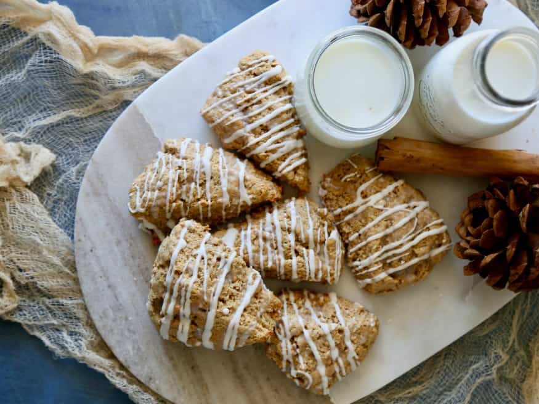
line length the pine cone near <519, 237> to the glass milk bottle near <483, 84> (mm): 92
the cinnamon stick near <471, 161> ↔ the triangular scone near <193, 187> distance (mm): 157
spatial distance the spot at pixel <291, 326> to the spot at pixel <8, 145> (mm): 192
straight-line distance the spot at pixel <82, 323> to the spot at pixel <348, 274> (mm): 155
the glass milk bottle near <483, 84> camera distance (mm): 426
